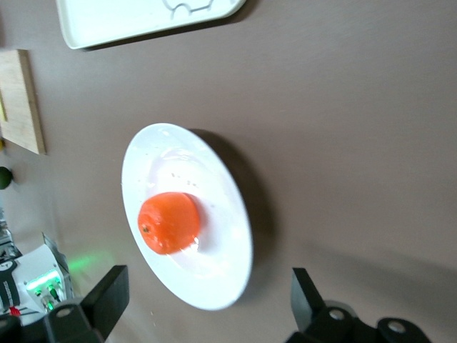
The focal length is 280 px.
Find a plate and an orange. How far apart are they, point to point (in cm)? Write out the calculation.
Plate: at (167, 158), depth: about 34.6 cm
Orange: at (168, 219), depth: about 30.0 cm
Gap in the image plane: about 6.9 cm
Depth gap = 34.6 - 30.0 = 4.6 cm
Straight-line distance = sqrt(gap in the image plane^2 + depth gap^2) = sqrt(6.9^2 + 4.6^2) = 8.3 cm
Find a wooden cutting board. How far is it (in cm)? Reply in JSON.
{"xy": [19, 119], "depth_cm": 72.5}
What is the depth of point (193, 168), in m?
0.320
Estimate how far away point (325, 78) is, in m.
0.211
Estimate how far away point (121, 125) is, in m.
0.420
